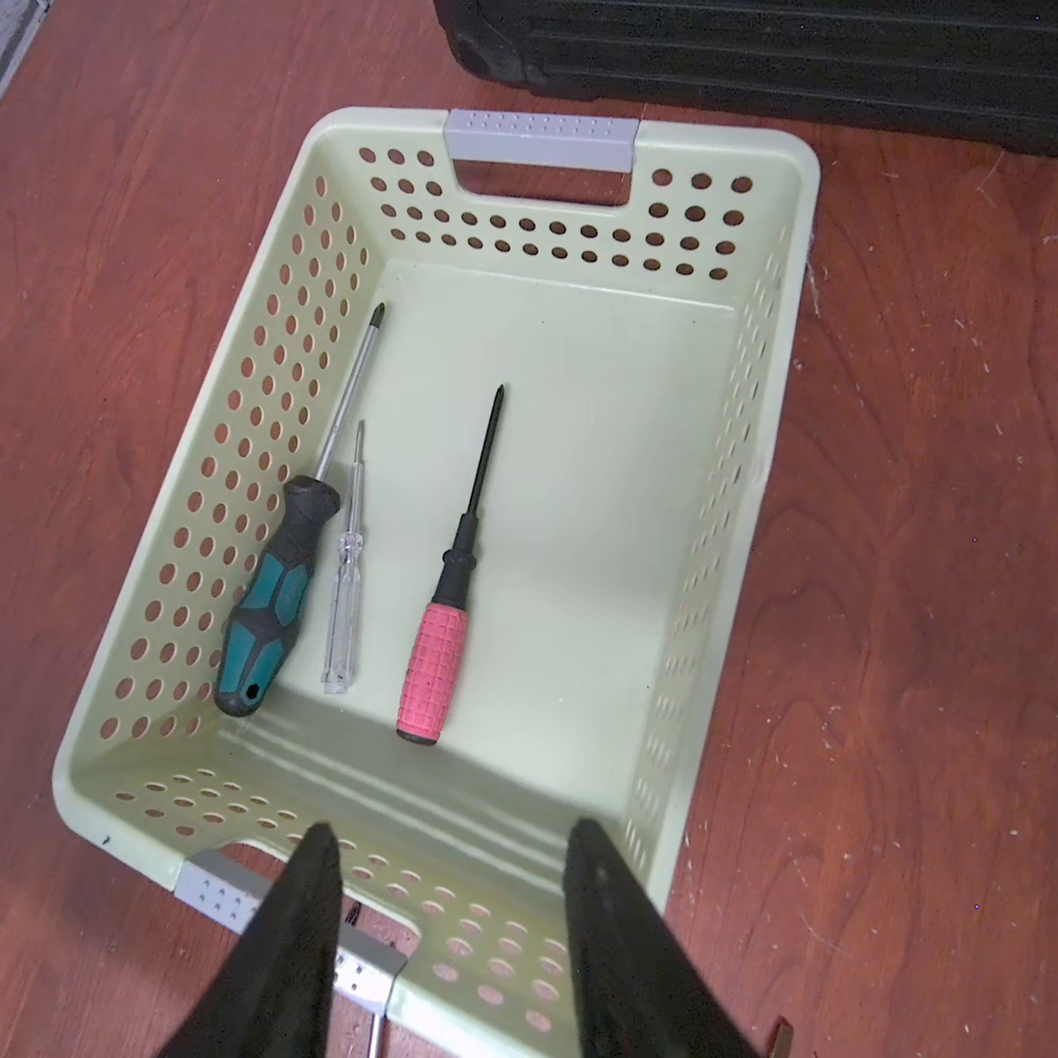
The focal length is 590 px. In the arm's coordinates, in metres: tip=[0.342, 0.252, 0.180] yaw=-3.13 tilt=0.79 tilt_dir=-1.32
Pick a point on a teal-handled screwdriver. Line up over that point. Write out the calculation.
Teal-handled screwdriver: pixel (265, 614)
Going straight down, the gripper lands at: (561, 775)
Offset right in the image ≈ -0.128 m
Offset up in the image ≈ 0.062 m
Image right, in the arm's axes = (cos(yaw), sin(yaw)) = (cos(-3.13), sin(-3.13)) = (-1.000, -0.012)
Image up, in the arm's axes = (-sin(yaw), cos(yaw)) = (0.012, -1.000)
Move = offset right × image right + offset up × image up = -0.128 × (-1.000, -0.012) + 0.062 × (0.012, -1.000) = (0.129, -0.060) m
Goal = tip + move = (0.342, 0.252) + (0.129, -0.060) = (0.471, 0.192) m
Distance to move = √(0.129² + (-0.060)²) = 0.142 m
Lined up before moving (within 0.02 m)? 0.142 ≥ 0.02, so no
